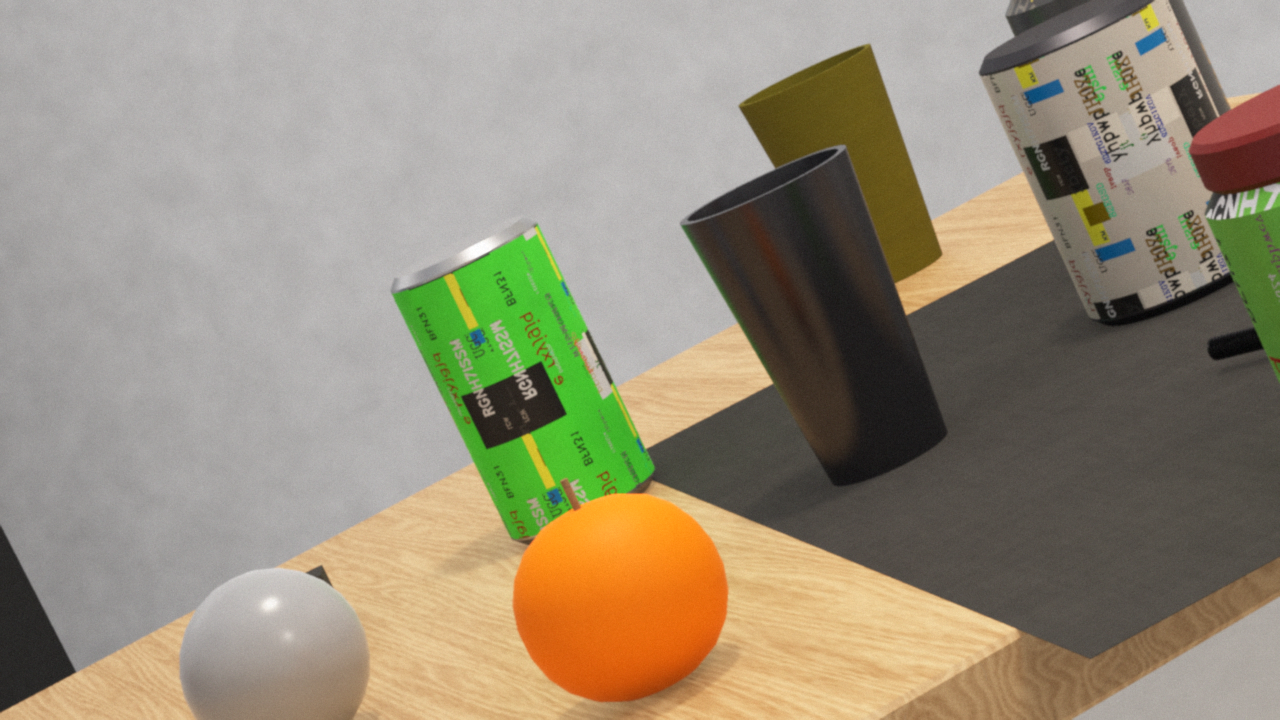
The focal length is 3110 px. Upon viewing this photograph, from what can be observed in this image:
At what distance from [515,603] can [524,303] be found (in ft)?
1.025

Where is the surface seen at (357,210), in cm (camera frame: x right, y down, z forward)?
(-33.9, -17.9, 372.2)

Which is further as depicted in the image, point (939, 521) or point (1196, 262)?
point (1196, 262)

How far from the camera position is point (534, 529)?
4.121 ft

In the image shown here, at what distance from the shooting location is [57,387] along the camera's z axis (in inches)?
149.90

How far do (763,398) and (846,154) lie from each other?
0.888 ft

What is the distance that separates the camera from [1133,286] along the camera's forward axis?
113.5 cm

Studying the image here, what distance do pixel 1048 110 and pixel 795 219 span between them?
0.116 m

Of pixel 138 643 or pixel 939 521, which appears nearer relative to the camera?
pixel 939 521

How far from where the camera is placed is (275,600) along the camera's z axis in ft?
3.495

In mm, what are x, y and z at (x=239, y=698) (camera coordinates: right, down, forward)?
(-136, 115, 1058)

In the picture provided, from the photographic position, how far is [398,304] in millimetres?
1258

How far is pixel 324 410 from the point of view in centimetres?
377.7

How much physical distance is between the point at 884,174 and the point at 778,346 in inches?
15.60

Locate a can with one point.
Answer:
[521, 375]

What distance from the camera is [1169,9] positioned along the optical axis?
1.138 metres

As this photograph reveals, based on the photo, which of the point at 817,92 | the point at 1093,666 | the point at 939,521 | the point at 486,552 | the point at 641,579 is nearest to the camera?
the point at 1093,666

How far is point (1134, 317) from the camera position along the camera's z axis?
114.1 centimetres

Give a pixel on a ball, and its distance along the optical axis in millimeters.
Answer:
(274, 651), 1056 millimeters
